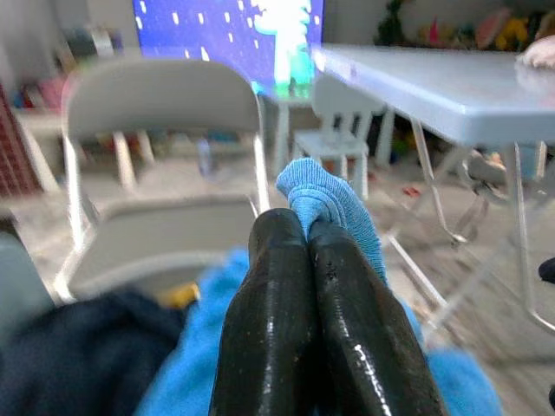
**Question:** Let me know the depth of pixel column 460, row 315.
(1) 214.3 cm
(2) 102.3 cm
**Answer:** 2

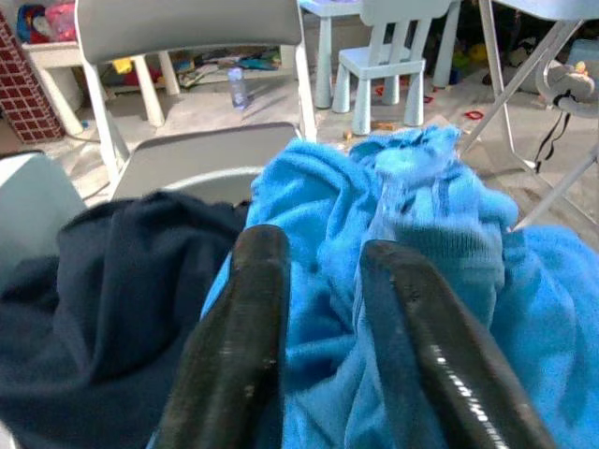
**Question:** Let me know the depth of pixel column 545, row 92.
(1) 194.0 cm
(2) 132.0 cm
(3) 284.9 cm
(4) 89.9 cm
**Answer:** 4

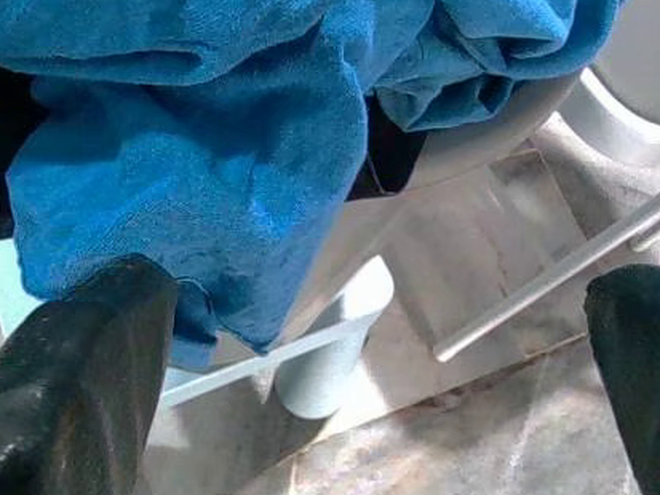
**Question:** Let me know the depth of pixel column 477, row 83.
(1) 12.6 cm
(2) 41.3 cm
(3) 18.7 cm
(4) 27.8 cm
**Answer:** 3

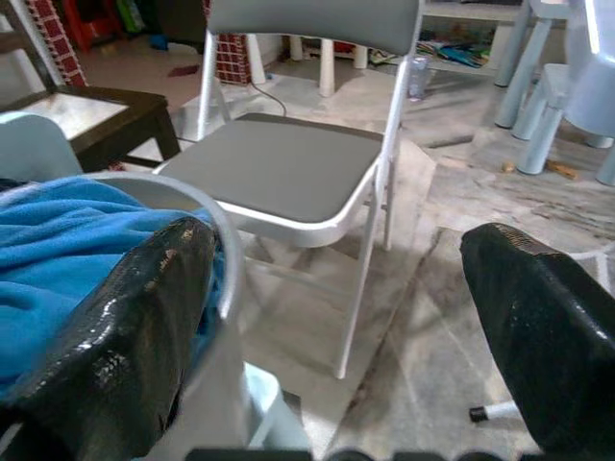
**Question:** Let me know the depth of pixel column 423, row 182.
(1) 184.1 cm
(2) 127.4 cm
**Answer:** 2

